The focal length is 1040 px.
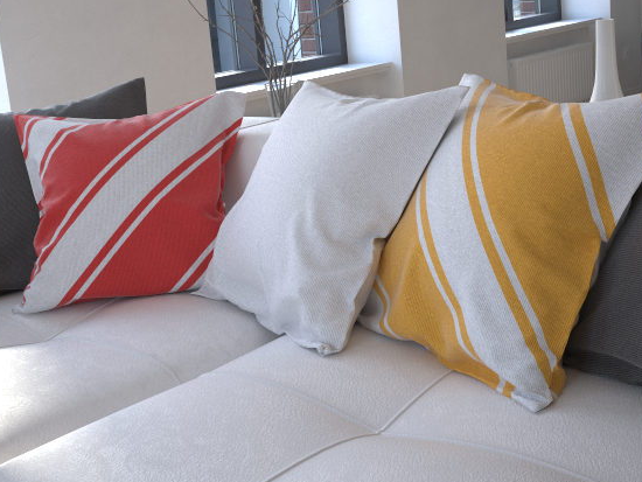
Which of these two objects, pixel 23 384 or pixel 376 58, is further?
pixel 376 58

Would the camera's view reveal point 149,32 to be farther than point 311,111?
Yes

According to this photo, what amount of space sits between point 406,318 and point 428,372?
0.10 meters

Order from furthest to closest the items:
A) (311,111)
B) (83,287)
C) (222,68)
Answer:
(222,68) > (83,287) > (311,111)

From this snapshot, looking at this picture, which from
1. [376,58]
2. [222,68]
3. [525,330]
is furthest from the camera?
[376,58]

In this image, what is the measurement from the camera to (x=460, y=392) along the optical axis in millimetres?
1549

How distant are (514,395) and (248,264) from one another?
2.05 ft

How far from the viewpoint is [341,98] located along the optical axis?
2.05 metres

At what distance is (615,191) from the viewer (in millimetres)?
1518

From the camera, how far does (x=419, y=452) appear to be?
1.36 m

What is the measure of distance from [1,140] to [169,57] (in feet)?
5.98

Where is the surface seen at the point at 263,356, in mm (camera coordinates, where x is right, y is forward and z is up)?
(-98, 1746, -195)

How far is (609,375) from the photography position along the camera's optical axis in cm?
151

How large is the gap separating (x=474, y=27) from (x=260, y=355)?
429cm

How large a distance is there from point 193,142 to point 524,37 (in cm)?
443

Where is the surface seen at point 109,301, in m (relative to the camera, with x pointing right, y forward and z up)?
(-0.45, 2.15, -0.13)

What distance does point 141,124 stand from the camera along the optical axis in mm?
2214

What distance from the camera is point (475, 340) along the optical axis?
5.03ft

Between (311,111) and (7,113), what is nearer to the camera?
(311,111)

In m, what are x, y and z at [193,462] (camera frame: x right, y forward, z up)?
(-0.17, 1.38, -0.30)

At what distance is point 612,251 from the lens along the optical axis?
154 centimetres

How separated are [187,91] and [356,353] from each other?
2.65 metres

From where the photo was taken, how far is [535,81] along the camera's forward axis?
6337mm
